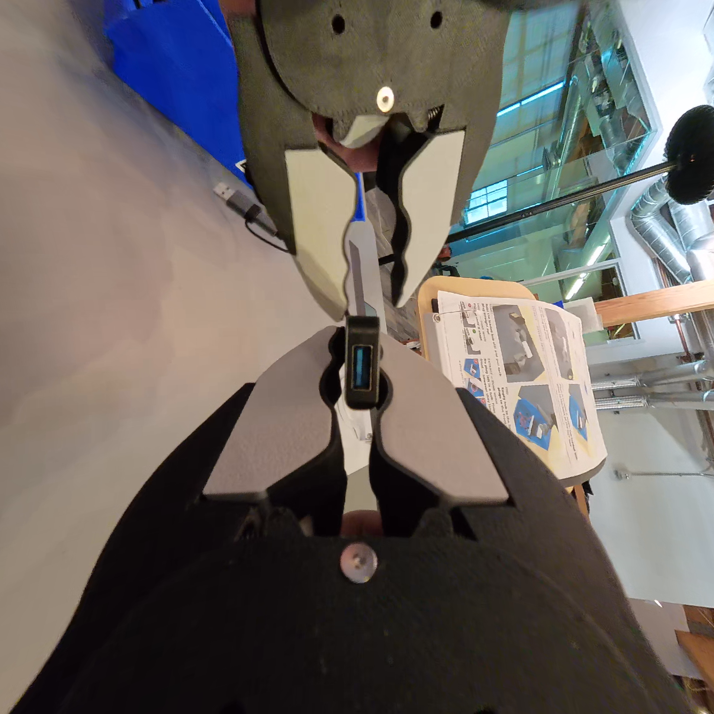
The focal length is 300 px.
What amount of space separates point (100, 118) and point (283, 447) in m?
0.32

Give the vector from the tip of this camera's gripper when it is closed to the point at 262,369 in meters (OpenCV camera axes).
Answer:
(-0.109, 0.024, 0.200)

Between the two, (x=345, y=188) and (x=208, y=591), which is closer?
(x=208, y=591)

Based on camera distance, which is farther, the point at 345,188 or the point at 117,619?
the point at 345,188

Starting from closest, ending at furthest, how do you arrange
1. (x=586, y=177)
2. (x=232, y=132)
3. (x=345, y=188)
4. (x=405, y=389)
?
1. (x=405, y=389)
2. (x=345, y=188)
3. (x=232, y=132)
4. (x=586, y=177)

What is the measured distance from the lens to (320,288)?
151 millimetres

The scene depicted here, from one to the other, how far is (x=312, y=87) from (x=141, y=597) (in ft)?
0.43

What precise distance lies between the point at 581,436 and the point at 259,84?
0.60 m

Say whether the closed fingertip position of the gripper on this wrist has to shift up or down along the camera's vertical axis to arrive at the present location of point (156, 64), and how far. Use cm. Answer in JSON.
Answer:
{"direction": "up", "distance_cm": 22.2}

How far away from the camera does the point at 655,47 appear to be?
2.45 m

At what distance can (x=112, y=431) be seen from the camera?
202 mm

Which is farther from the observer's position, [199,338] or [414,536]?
[199,338]

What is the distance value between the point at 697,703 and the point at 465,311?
8.54 meters

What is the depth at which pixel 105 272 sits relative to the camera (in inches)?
8.45

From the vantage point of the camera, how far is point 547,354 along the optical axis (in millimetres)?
488

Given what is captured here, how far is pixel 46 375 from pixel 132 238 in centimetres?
12.0

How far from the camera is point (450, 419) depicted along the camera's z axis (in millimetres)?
82

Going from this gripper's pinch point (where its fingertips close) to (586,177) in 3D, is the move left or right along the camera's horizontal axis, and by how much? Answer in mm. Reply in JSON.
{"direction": "right", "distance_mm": 2875}

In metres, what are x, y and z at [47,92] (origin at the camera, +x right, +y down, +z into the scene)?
(-0.209, -0.179, 0.203)

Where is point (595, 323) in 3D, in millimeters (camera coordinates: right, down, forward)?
(1170, -163, 1469)

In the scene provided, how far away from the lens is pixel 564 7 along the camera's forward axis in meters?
3.94

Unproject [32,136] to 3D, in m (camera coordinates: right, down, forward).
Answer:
(-0.207, -0.141, 0.191)

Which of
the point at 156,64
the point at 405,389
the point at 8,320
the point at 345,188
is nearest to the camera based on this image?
the point at 405,389

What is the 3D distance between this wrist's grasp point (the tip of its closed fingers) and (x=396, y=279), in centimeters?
4.9

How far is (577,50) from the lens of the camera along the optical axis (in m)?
4.12

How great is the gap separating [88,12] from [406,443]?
0.40m

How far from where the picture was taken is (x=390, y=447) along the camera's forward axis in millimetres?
74
